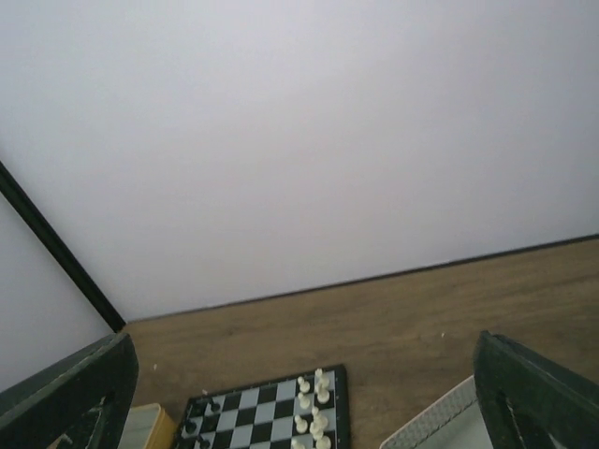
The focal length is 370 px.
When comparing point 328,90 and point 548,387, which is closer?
point 548,387

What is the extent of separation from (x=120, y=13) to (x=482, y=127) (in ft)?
2.107

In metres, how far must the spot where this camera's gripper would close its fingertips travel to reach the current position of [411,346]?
0.536

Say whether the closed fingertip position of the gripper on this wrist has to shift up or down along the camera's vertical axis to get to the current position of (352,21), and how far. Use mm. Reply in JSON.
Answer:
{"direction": "up", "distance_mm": 348}

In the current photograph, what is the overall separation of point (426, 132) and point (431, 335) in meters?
0.337

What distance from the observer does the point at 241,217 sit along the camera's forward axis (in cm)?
78.1

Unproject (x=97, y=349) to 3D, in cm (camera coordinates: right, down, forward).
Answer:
(-4.4, 2.8, 8.0)

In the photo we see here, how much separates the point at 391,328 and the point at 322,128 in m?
0.370

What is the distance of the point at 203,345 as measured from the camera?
2.554ft

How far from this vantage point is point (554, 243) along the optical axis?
0.667 meters

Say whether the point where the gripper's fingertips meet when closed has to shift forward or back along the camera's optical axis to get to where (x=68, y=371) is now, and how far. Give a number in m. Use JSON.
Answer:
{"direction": "back", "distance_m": 0.025}

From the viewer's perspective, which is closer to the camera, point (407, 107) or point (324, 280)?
point (407, 107)

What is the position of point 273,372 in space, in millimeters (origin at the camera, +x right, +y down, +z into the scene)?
(-42, 260, 637)

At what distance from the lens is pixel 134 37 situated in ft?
2.079

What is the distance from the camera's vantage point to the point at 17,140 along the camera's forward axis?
79.1 cm

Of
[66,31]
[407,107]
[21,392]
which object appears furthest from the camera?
[66,31]

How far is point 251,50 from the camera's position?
0.608 metres

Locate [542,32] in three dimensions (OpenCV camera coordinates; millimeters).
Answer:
(354, -278, 522)

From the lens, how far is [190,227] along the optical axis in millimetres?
821

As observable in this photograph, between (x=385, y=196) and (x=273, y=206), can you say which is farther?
(x=273, y=206)

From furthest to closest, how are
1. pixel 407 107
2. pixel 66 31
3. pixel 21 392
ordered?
pixel 66 31 > pixel 407 107 > pixel 21 392

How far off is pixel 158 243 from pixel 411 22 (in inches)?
27.08

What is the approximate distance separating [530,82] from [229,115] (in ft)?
1.632

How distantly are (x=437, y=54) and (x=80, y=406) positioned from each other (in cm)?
62.9

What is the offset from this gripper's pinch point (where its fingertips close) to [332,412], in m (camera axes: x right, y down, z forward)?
(0.048, 0.229, 0.415)

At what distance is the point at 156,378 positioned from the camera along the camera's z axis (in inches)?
29.34

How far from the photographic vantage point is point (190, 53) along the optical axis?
0.629 m
